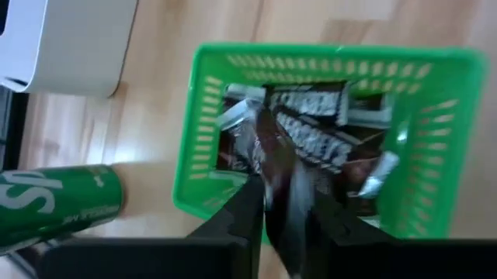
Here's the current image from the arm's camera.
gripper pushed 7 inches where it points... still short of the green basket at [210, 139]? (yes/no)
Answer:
No
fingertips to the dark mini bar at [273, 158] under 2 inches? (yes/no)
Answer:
Yes
